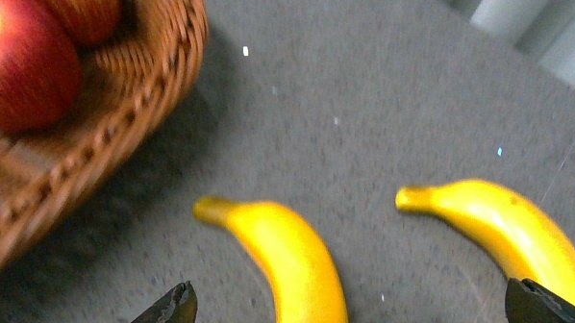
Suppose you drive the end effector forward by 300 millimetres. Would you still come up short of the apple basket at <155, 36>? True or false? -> false
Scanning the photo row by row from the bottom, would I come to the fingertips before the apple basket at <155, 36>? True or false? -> True.
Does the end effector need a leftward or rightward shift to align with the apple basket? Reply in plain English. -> It's left for the apple basket.
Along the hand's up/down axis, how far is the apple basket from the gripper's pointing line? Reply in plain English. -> It's 41 millimetres up.
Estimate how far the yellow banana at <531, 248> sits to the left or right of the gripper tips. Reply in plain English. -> 117 millimetres right, approximately.
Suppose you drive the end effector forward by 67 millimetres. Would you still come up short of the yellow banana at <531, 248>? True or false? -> true
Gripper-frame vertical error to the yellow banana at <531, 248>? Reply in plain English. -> Move 58 millimetres down.
